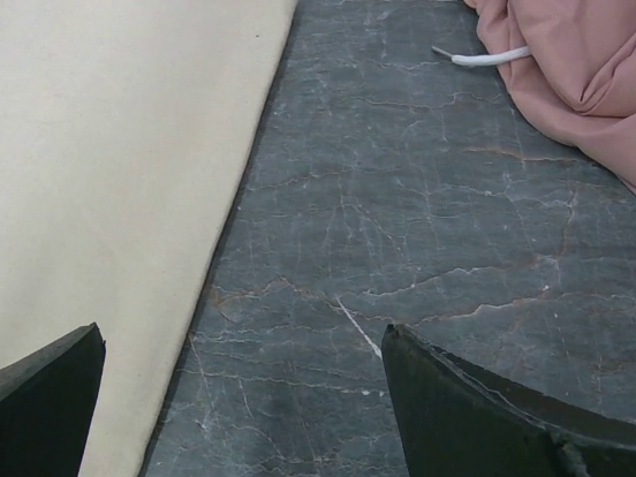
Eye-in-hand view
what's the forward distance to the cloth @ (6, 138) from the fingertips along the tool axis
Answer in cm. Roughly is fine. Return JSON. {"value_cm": 19}
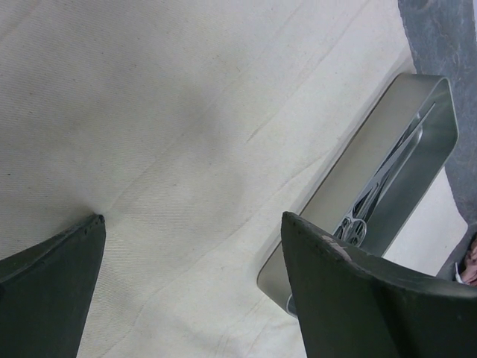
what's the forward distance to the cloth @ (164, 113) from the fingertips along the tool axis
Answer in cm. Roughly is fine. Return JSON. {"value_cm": 4}
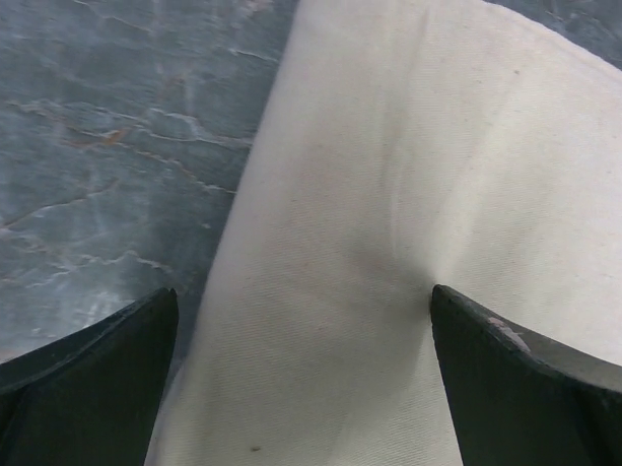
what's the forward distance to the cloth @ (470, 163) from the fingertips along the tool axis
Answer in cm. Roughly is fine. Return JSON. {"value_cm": 5}
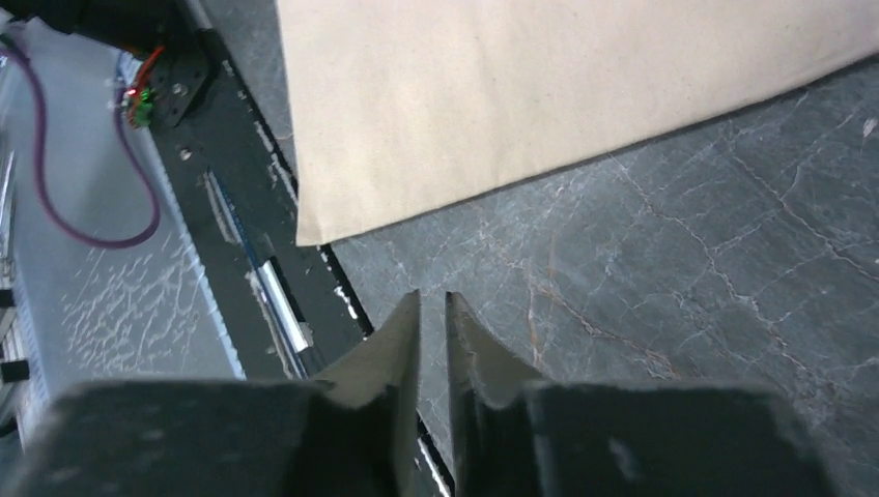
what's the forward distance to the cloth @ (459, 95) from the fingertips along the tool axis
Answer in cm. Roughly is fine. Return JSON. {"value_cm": 13}
